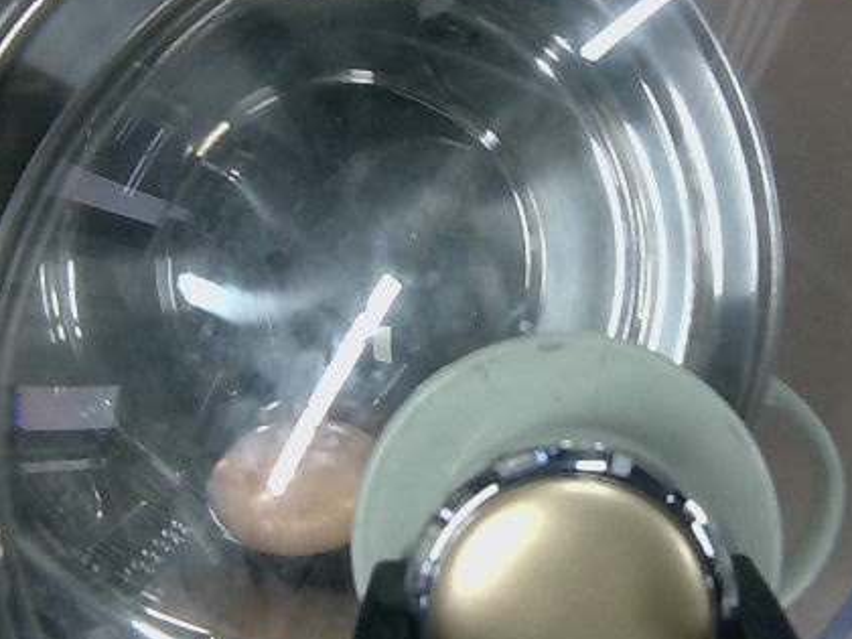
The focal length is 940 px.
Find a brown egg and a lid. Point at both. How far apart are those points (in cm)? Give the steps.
Brown egg: pixel (289, 512), depth ~ 24.6 cm
Lid: pixel (447, 120), depth ~ 25.7 cm
Offset across the image ~ 11.2 cm
Depth offset = 25.7 - 24.6 = 1.1 cm
Distance = sqrt(offset across the image**2 + depth offset**2) = sqrt(11.2**2 + 1.1**2) = 11.3 cm
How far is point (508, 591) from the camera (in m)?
0.135
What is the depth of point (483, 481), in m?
0.139
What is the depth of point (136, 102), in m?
0.191
